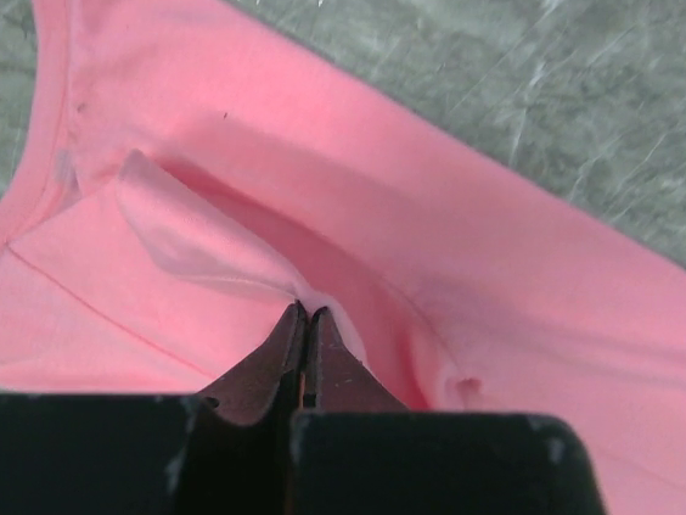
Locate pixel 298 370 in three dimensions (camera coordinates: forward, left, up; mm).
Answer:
(95, 9, -23)

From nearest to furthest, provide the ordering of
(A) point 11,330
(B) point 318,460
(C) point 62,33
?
(B) point 318,460, (C) point 62,33, (A) point 11,330

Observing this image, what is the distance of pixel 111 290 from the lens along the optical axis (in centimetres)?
22.4

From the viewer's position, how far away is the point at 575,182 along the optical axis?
0.218m

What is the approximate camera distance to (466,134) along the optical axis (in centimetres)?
21.3

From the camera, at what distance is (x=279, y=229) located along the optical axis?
223 millimetres

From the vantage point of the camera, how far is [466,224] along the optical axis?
0.223m

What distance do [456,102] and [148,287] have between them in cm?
16.4

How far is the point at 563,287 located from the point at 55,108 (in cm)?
24.9

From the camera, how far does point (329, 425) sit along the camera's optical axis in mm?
33

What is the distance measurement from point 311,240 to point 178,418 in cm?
19.2

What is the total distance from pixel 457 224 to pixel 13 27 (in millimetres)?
213

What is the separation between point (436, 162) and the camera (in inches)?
8.48

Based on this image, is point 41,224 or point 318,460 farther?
point 41,224

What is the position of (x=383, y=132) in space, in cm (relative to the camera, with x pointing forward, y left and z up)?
(21.2, -1.8, 5.5)

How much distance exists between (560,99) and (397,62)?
7.3cm

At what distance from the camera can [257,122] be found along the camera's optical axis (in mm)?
210

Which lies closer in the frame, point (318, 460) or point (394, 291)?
point (318, 460)

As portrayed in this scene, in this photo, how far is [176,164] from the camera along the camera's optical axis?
21.4 cm

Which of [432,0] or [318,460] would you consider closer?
[318,460]

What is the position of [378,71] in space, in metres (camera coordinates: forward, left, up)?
(0.206, -0.015, 0.080)

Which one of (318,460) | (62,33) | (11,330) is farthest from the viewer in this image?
(11,330)

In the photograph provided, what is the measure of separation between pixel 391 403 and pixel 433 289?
160 mm
